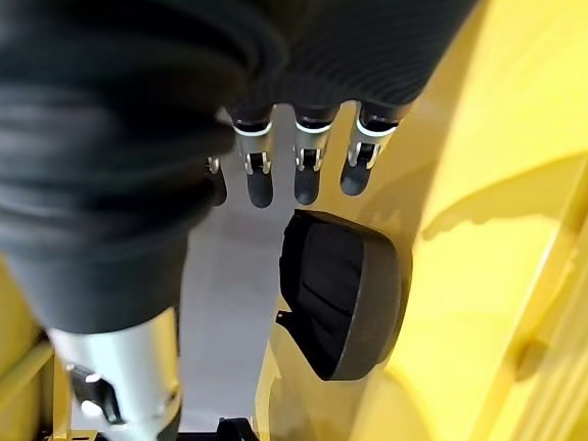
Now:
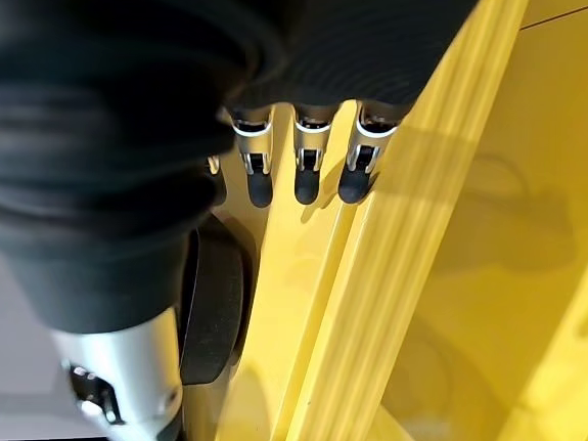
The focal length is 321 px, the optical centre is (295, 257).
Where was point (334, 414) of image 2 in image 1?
[538, 416]
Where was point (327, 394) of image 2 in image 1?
[535, 398]
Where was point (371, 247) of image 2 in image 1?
[587, 273]
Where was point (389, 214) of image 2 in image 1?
out of view
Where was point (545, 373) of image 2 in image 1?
out of view
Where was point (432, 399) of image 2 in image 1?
hidden
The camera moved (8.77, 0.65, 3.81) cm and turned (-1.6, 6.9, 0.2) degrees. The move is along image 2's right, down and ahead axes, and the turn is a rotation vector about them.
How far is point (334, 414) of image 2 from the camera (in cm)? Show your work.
Match in image 1: (538, 416)
Lens distortion: small
With the camera's turn undone = (538, 416) rotated by (1.6, -6.9, -0.2) degrees = (480, 393)
Shift in x = 480 − 334 = 146 px
Pixels from centre = 480 − 295 = 185 px
Depth = (focal length × move right − pixels from centre × move ahead) ÷ shift = (321 × 8.77 − 185 × 3.81) ÷ 146 = (2815.17 − 704.85) ÷ 146 = 2110.32 ÷ 146 = 14.5 cm
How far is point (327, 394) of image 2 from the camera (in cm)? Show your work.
Match in image 1: (535, 398)
Lens distortion: small
With the camera's turn undone = (535, 398) rotated by (1.6, -6.9, -0.2) degrees = (478, 377)
Shift in x = 478 − 327 = 151 px
Pixels from centre = 478 − 295 = 183 px
Depth = (focal length × move right − pixels from centre × move ahead) ÷ shift = (321 × 8.77 − 183 × 3.81) ÷ 151 = (2815.17 − 697.23) ÷ 151 = 2117.94 ÷ 151 = 14.0 cm
